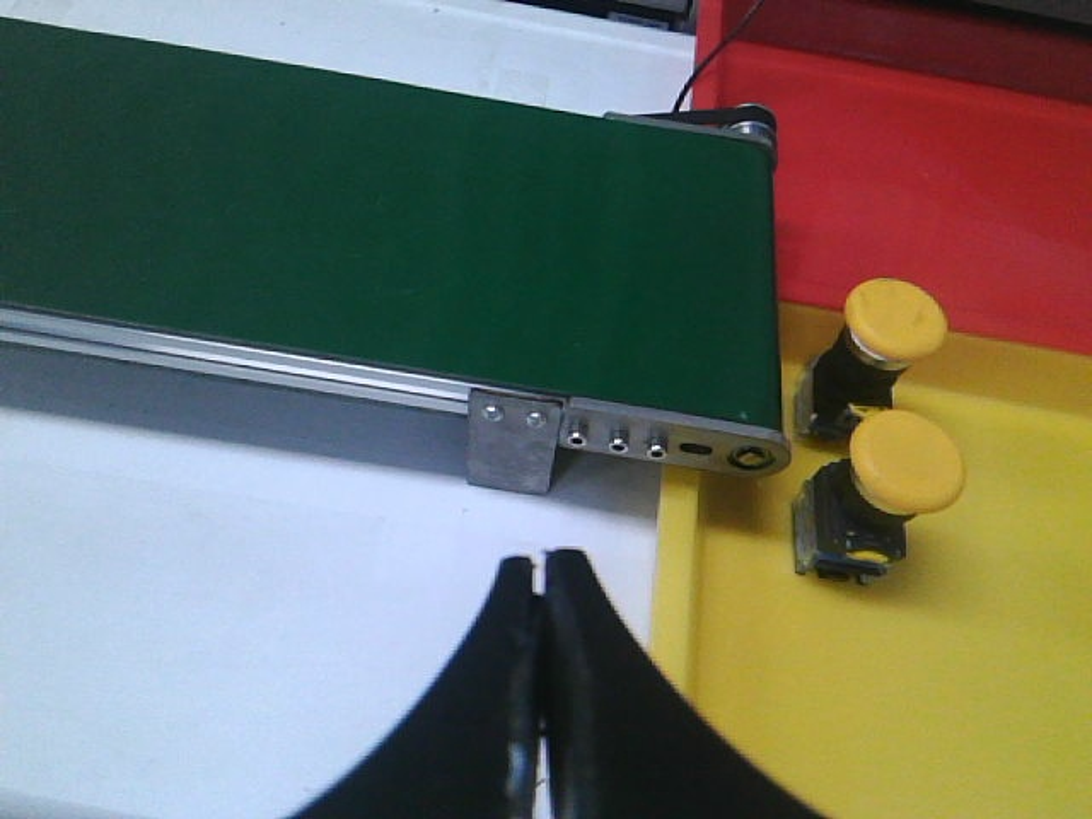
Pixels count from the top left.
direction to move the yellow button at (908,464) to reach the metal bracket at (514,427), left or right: left
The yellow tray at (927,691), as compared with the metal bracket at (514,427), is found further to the right in the image.
